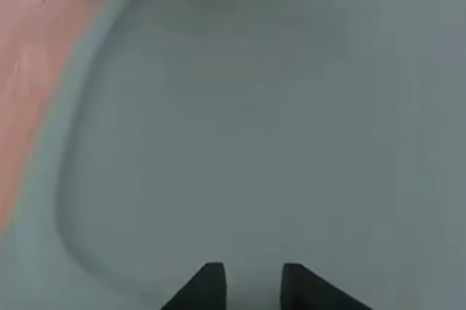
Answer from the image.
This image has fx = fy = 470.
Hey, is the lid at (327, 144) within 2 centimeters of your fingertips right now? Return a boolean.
False

